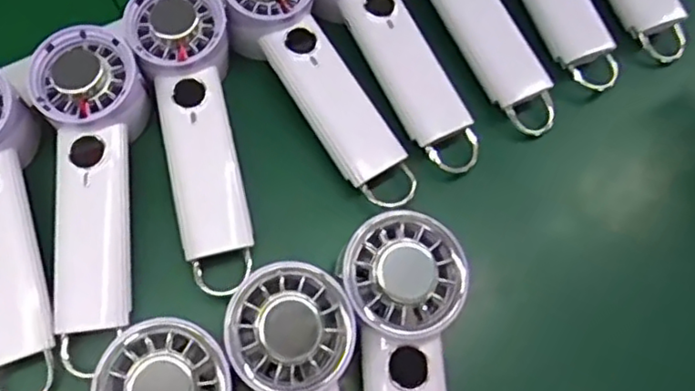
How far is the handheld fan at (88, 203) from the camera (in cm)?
36.8
